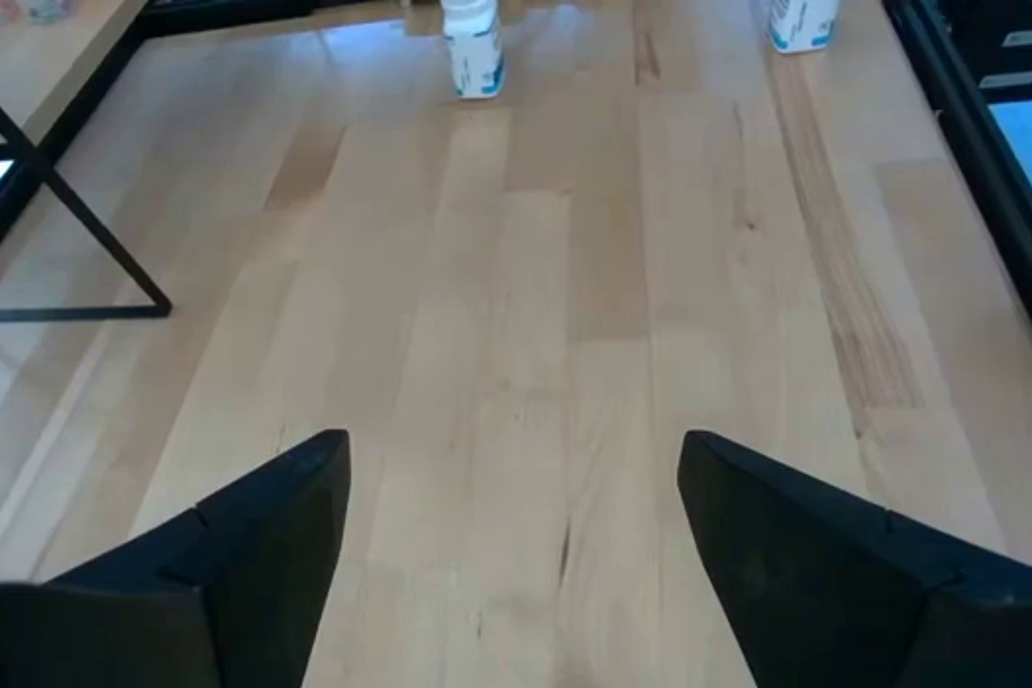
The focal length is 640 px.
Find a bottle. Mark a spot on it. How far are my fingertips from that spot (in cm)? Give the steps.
Where the fingertips would meet: pixel (513, 469), depth ≈ 11.0 cm
Bottle: pixel (473, 36), depth ≈ 47.6 cm
Ahead = object depth - fingertip depth = 47.6 - 11.0 = 36.6 cm
Right of the fingertips ≈ 0.4 cm
Down from the fingertips ≈ -26.2 cm
Straight-line distance = √(ahead² + right² + down²) = √(36.6² + 0.4² + (-26.2)²) = 45.0 cm
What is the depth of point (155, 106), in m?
0.617
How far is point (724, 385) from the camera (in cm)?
33.5
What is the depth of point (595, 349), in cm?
36.2
